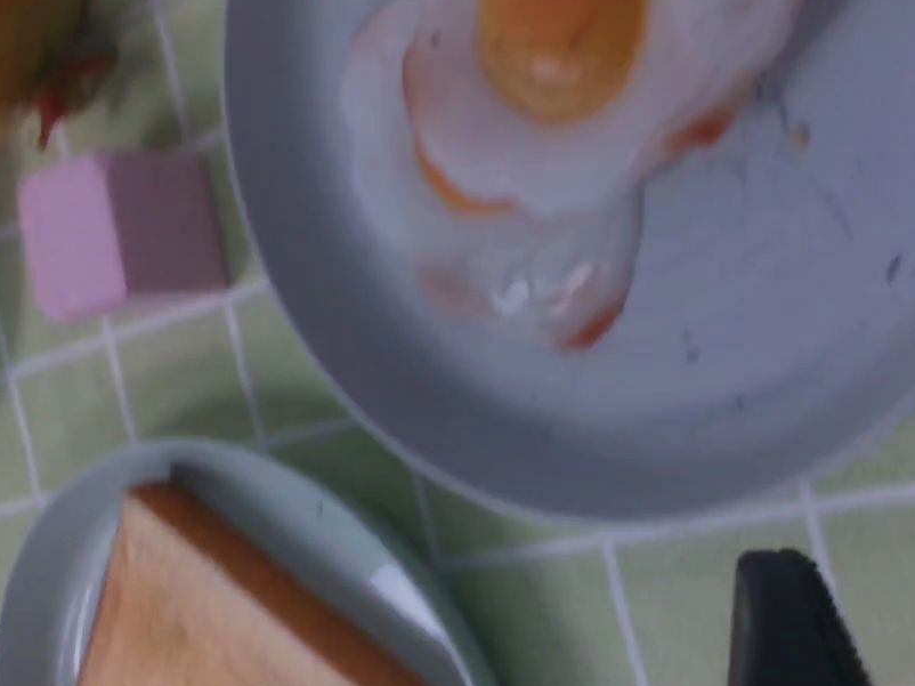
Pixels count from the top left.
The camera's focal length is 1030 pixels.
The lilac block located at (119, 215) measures 2.0 in across.
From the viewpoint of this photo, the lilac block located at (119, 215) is 10.3 in away.
